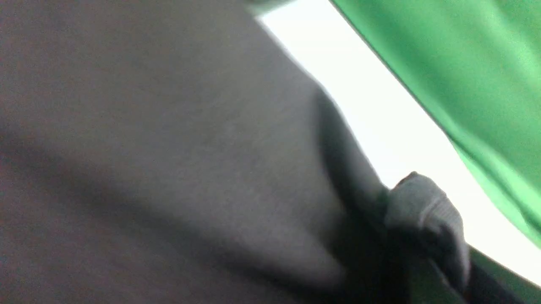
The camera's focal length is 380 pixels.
[request] What's the depth to the point at (422,248)?
[A] 10.3 centimetres [B] 5.4 centimetres
[reply] A
[request] From where this photo was taken, how far away is the point at (439,277)?
[A] 6.4 centimetres [B] 9.1 centimetres
[reply] B
[request] Depth reading at the point at (20,158)?
[A] 134.6 centimetres [B] 64.0 centimetres [C] 30.5 centimetres [D] 14.5 centimetres
[reply] D
[request] Measure the point at (422,248) to the point at (52,163), straight line.
[A] 19.6 centimetres [B] 13.4 centimetres [C] 28.7 centimetres [D] 42.0 centimetres
[reply] B
[request] Going by depth from the camera, is the point at (52,163) the nearer one relative to the point at (429,287)?
[A] No [B] Yes
[reply] A
